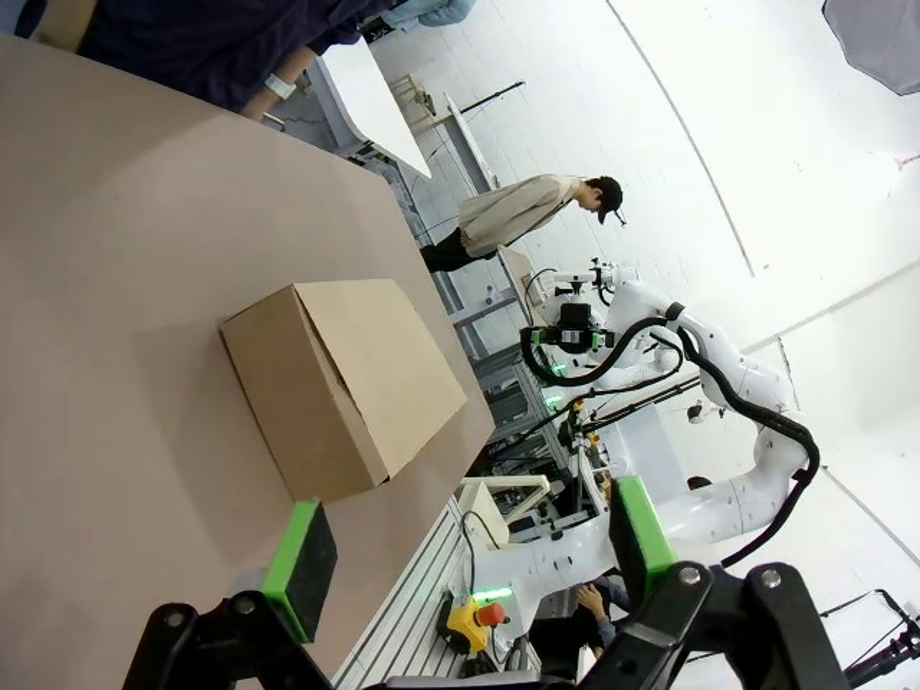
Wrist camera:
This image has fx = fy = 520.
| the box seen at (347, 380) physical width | 0.177 m |
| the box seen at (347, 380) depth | 0.419 m |
